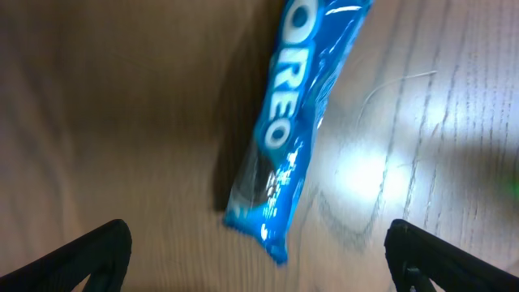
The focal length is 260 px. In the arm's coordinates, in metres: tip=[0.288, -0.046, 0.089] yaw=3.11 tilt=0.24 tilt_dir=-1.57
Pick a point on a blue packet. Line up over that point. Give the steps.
Blue packet: at (321, 23)
Where the gripper would land: (258, 185)
Error right in the image ≈ 0.032 m
Error up in the image ≈ 0.088 m
Image right, in the arm's axes = (cos(yaw), sin(yaw)) = (cos(3.11), sin(3.11)) = (-1.000, 0.032)
Image up, in the arm's axes = (-sin(yaw), cos(yaw)) = (-0.032, -1.000)
Move = error right · image right + error up · image up = 0.032 · (-1.000, 0.032) + 0.088 · (-0.032, -1.000) = (-0.035, -0.087) m
New position = tip + move = (0.288, -0.046) + (-0.035, -0.087) = (0.253, -0.133) m
Length of the move = √((-0.035)² + (-0.087)²) = 0.094 m
Lined up before moving (within 0.02 m)? 0.094 ≥ 0.02, so no
